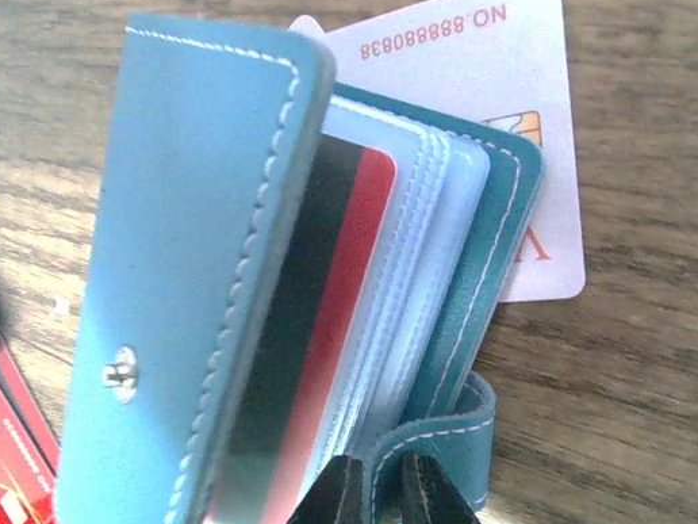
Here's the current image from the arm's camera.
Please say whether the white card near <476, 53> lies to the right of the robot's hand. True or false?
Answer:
True.
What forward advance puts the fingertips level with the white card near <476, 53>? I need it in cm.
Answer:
2.8 centimetres.
